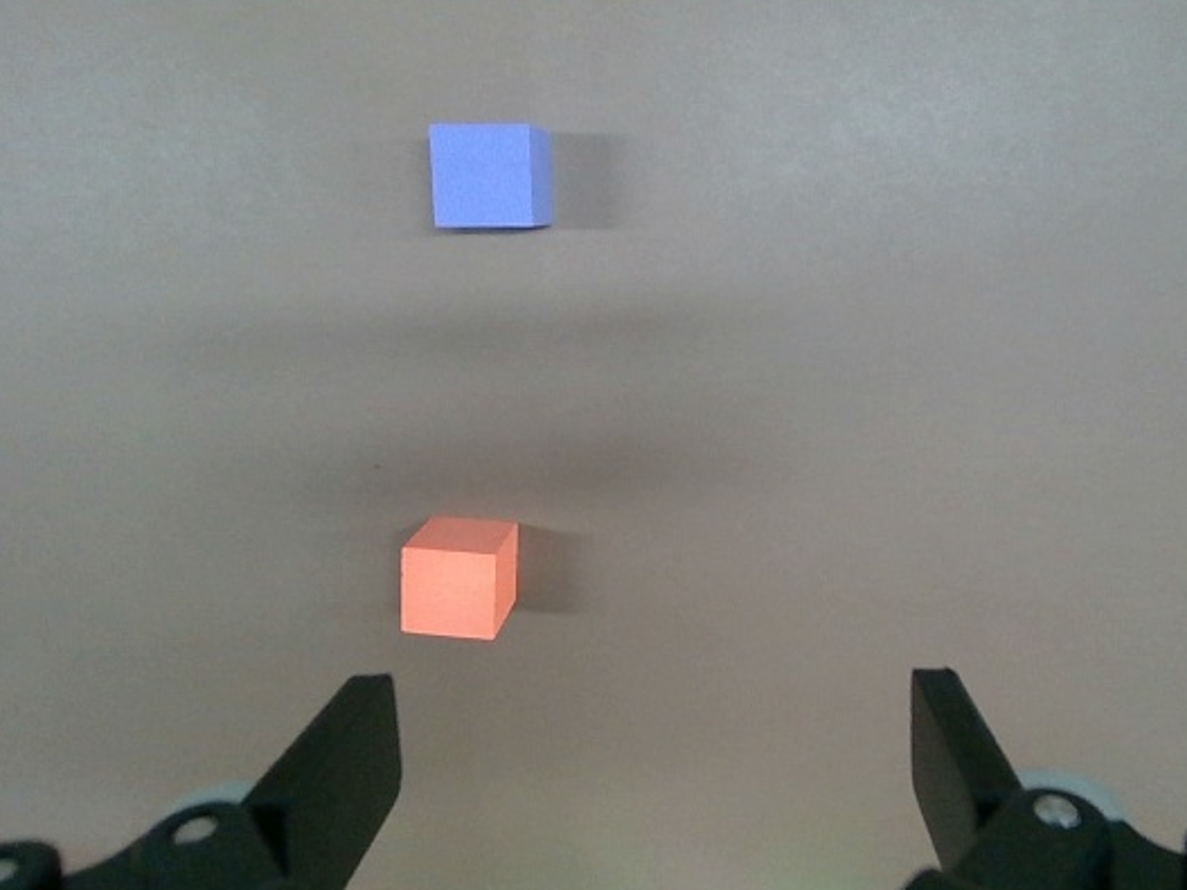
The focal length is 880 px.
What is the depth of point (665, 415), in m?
0.601
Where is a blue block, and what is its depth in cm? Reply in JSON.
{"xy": [489, 167], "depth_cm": 51.2}
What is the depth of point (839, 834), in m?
0.664
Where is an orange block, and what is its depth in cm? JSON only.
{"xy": [460, 562], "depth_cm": 56.3}
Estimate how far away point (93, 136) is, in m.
0.573
